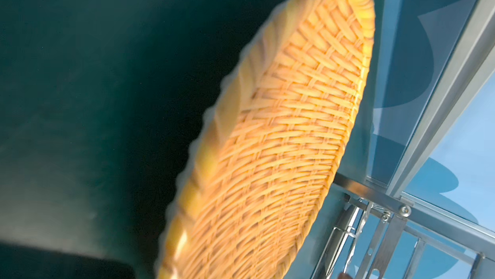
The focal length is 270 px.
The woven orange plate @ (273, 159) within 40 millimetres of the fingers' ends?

no

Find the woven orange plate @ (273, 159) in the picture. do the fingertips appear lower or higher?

lower

